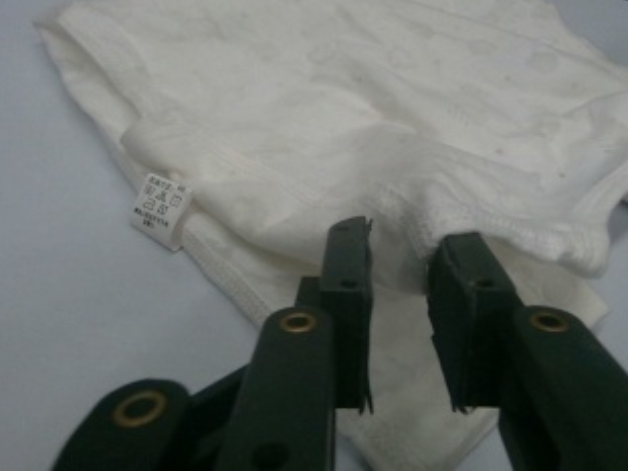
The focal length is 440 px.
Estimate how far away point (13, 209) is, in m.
0.14
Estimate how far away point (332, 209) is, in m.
0.13
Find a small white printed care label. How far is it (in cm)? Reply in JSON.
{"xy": [162, 209], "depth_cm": 14.2}
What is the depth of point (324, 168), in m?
0.16
